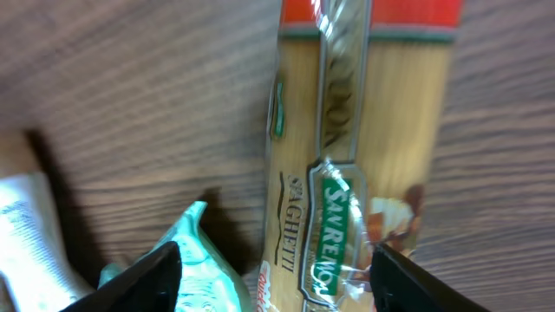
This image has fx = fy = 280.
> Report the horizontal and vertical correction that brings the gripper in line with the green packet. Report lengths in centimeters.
3.6 cm to the left and 6.9 cm down
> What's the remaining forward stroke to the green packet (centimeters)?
4.3 cm
